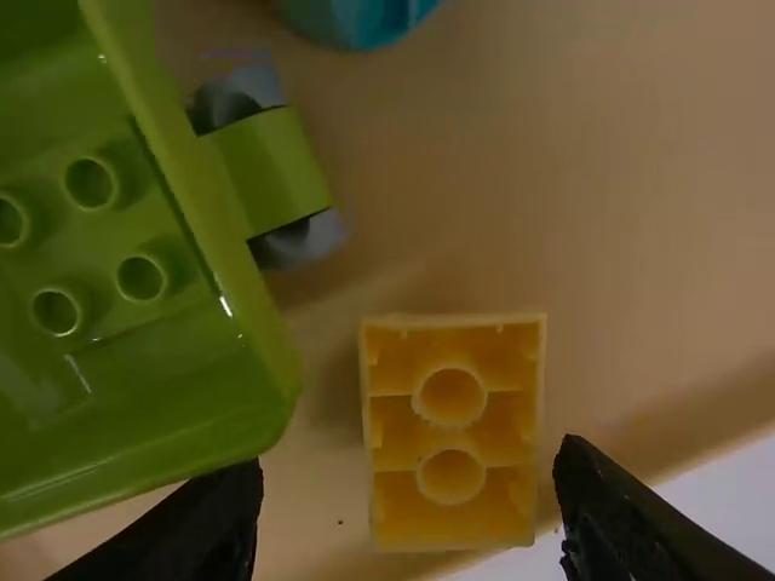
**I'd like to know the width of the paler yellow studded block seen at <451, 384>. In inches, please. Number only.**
1.3

